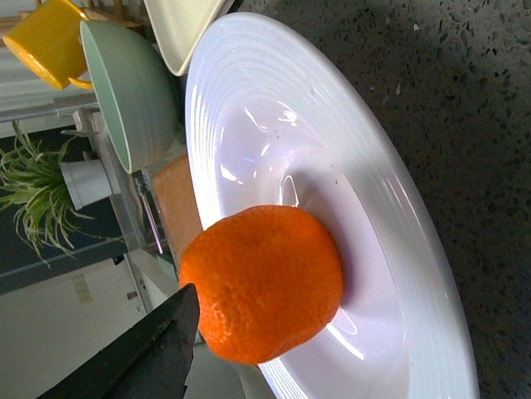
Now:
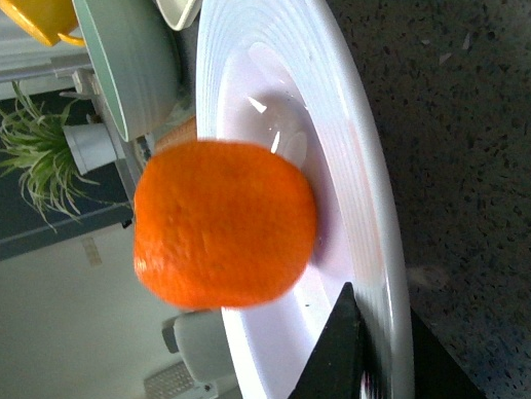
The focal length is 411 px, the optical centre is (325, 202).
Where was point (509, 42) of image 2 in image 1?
[424, 90]
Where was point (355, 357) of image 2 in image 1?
on the gripper
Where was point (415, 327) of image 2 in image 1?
on the gripper
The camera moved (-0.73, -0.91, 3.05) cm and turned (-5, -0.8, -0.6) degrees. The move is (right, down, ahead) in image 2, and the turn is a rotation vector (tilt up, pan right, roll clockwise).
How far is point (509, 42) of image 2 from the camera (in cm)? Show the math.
In image 1: (424, 90)
Lens distortion: small
With the camera's turn undone = (424, 90) rotated by (5, 0.8, 0.6) degrees = (434, 51)
Parallax in x = 434 - 509 = -75 px
Pixels from centre = 434 - 325 = 109 px
Depth = (focal length * move right - pixels from centre * move ahead) / parallax = (411 * (-0.73) - 109 * 3.05) / (-75) = (-300.03 - 332.45) / (-75) = -632.48 / (-75) = 8.4 cm
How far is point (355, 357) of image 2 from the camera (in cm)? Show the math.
In image 1: it moves with the camera, so can't triangulate
Estimated depth ≈ 7.4 cm
